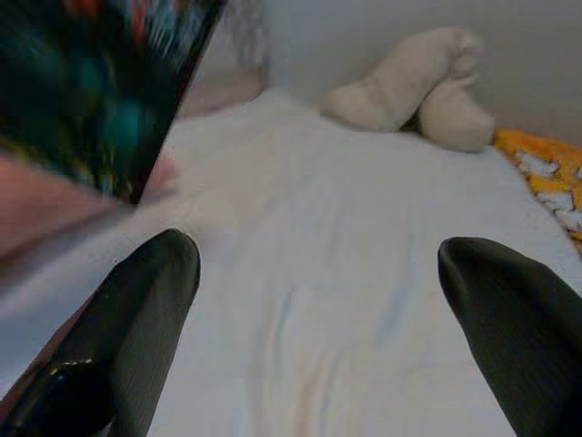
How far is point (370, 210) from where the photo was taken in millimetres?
573

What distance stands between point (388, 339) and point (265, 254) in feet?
0.532

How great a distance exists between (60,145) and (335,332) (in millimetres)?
263

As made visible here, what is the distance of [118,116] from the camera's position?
21.9 cm

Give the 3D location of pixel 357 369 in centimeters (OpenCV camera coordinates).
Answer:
(5.7, 13.0, 31.1)

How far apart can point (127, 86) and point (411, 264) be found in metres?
0.380

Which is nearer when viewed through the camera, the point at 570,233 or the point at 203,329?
the point at 203,329

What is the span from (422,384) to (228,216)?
29.5cm

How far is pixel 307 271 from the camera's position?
16.34 inches

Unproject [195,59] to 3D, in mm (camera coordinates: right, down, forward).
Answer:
(-59, -97, 232)

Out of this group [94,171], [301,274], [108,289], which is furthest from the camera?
[301,274]

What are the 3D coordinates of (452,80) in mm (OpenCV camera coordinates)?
(412, -340, 936)

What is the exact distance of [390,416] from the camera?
28.0 centimetres

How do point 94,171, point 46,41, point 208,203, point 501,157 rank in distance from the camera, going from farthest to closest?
point 501,157 → point 208,203 → point 94,171 → point 46,41

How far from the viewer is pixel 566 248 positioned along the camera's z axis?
580 millimetres

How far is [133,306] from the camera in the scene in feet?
0.214

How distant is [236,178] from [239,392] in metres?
0.364

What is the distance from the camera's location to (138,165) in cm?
23.9

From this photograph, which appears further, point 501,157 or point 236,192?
point 501,157

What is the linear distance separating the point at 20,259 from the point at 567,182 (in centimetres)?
101.7

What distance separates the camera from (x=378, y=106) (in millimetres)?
957

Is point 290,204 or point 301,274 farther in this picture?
point 290,204

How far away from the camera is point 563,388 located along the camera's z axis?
61mm
